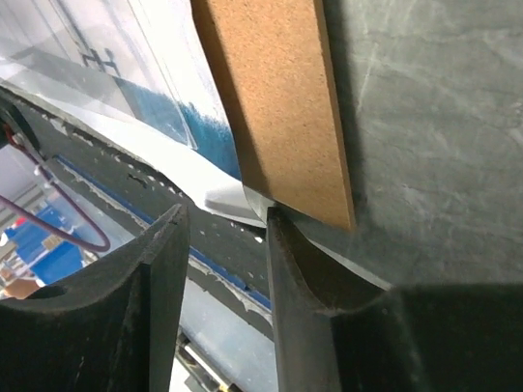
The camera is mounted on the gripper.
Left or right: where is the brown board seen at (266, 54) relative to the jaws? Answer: right
